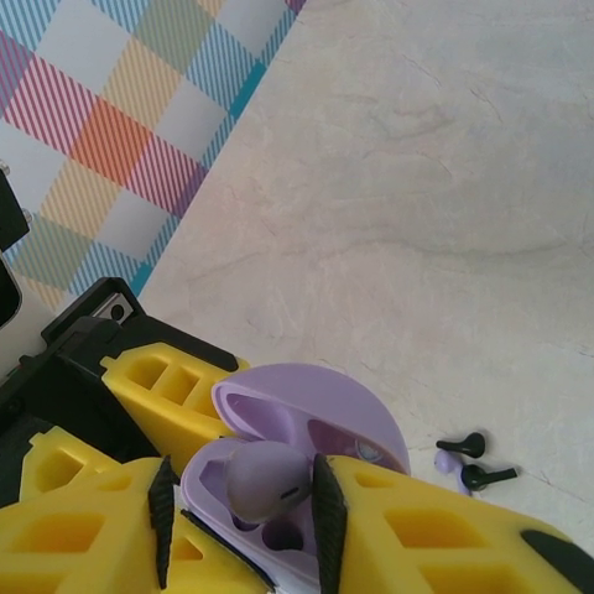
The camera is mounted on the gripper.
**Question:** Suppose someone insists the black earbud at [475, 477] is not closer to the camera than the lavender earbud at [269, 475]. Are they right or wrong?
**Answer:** Right

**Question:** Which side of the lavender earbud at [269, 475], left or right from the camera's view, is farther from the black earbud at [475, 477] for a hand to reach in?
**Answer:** Left

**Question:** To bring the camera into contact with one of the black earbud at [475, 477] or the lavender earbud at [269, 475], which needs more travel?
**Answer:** The black earbud

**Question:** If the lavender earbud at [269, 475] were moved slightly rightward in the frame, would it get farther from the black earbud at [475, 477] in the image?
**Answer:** No

